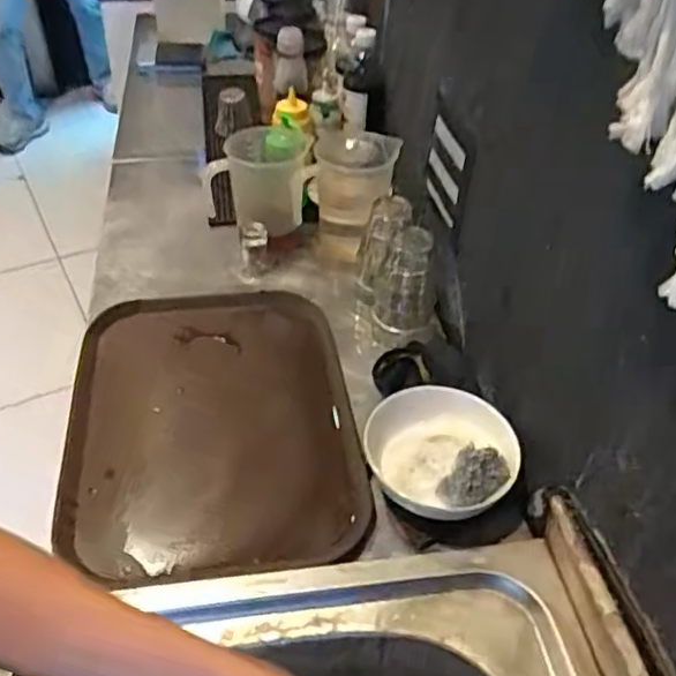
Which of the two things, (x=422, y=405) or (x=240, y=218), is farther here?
(x=240, y=218)

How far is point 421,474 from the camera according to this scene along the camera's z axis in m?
0.688

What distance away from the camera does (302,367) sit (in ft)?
2.753

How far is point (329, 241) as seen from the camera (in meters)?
0.993

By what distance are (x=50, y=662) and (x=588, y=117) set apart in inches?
19.66

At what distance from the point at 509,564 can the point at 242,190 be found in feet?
2.001

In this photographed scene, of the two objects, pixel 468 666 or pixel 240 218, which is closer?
pixel 468 666

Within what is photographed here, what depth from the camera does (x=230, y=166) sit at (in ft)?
2.977

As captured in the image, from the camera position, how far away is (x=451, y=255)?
86.6cm

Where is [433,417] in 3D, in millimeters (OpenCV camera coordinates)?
(99, 82, 713)

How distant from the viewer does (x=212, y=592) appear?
0.596 metres

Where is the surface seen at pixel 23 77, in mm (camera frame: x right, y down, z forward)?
(-1174, -972, 2463)

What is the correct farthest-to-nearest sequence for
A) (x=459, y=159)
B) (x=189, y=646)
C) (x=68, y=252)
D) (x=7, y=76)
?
(x=7, y=76), (x=68, y=252), (x=459, y=159), (x=189, y=646)

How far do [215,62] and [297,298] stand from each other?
780mm

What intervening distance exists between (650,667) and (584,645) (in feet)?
0.253

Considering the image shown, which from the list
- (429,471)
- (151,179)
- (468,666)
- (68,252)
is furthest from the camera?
(68,252)

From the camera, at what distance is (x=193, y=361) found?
83.9cm

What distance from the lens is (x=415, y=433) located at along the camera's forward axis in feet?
2.337

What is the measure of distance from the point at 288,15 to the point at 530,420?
863mm

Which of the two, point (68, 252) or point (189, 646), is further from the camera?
point (68, 252)

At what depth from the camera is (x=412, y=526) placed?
0.663 metres

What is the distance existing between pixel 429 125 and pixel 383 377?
362mm

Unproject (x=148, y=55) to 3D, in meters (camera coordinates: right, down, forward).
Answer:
(-0.401, -0.597, 1.402)
